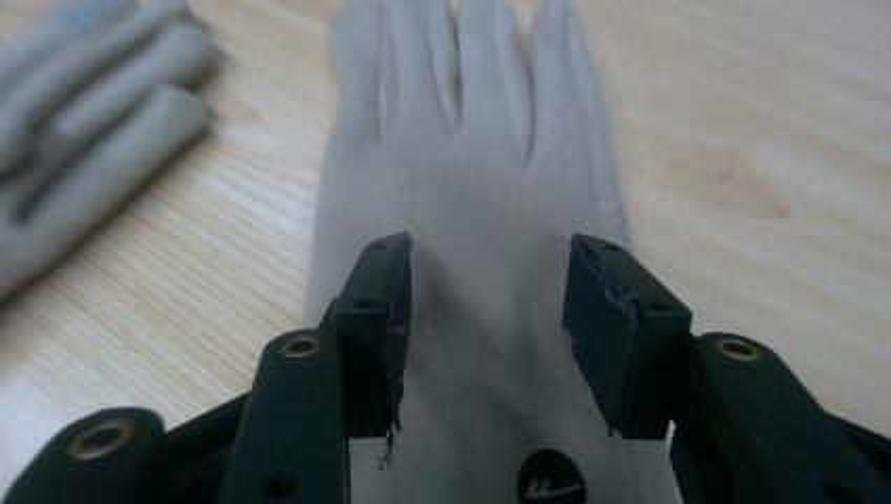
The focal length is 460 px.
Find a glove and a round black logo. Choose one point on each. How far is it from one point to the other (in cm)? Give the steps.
Glove: pixel (471, 164), depth ≈ 13.2 cm
Round black logo: pixel (549, 484), depth ≈ 8.9 cm
Difference across the image ≈ 7.2 cm
Depth difference = 13.2 - 8.9 = 4.3 cm
Distance = sqrt(difference across the image^2 + depth difference^2) = sqrt(7.2^2 + 4.3^2) = 8.4 cm
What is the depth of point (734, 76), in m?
0.173
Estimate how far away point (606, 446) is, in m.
0.091
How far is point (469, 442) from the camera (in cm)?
9.2
